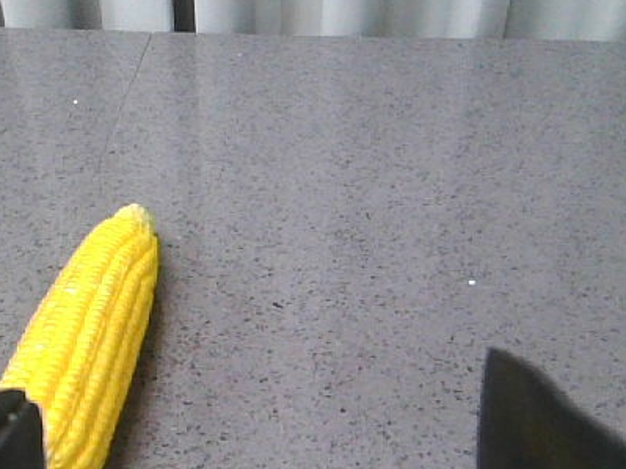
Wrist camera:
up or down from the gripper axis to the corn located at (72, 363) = down
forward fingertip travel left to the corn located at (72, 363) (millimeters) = 168
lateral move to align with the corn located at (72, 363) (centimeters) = left by 7
